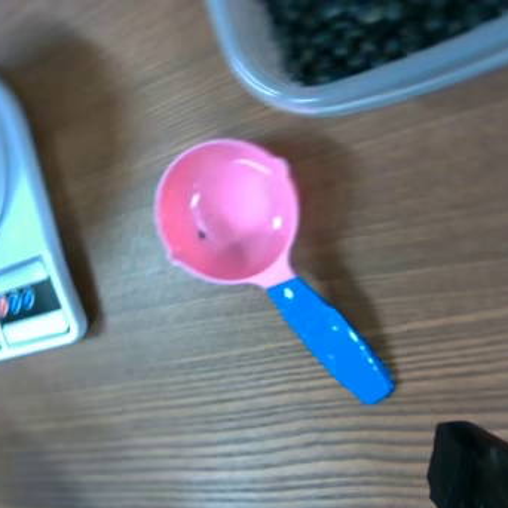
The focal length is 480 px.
(1) nearest to the jaws — the pink plastic scoop near (228, 199) or the scale near (0, 303)? Tell me briefly.
Solution: Closer one's the pink plastic scoop.
